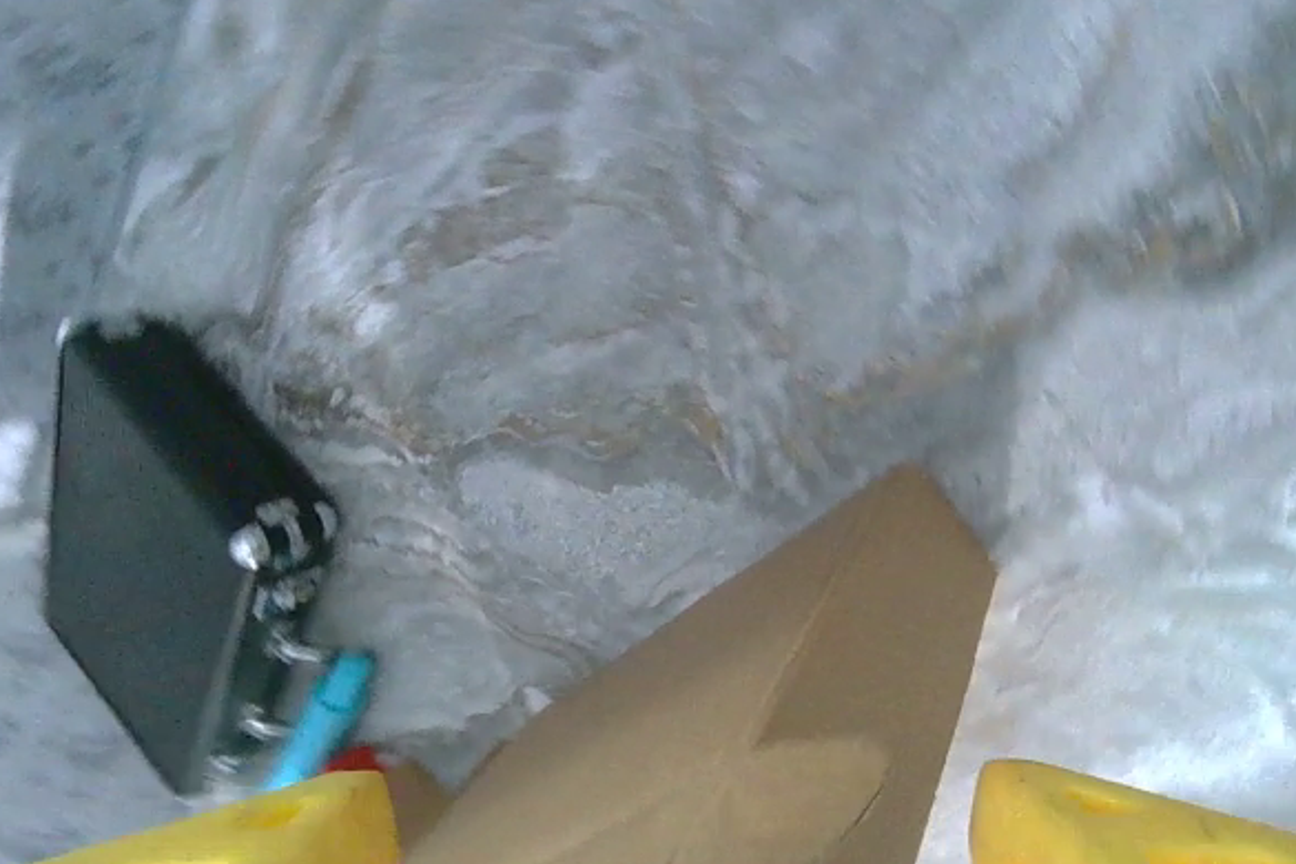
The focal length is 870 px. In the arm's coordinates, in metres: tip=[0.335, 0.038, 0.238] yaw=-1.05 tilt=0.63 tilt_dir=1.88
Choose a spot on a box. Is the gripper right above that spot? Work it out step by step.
Box: pixel (694, 836)
Spot straight below the gripper: (1099, 399)
Offset right in the picture ≈ -0.038 m
Offset up in the picture ≈ -0.061 m
Picture right, in the arm's axes = (cos(yaw), sin(yaw)) = (cos(-1.05), sin(-1.05)) = (0.498, -0.867)
Picture up, in the arm's axes = (-sin(yaw), cos(yaw)) = (0.867, 0.498)
Move = offset right × picture right + offset up × picture up = -0.038 × (0.498, -0.867) + (-0.061) × (0.867, 0.498) = (-0.072, 0.003) m
Goal = tip + move = (0.335, 0.038) + (-0.072, 0.003) = (0.263, 0.041) m
Distance to move = √((-0.072)² + 0.003²) = 0.072 m
Lined up (within 0.02 m)? 0.072 ≥ 0.02, so no
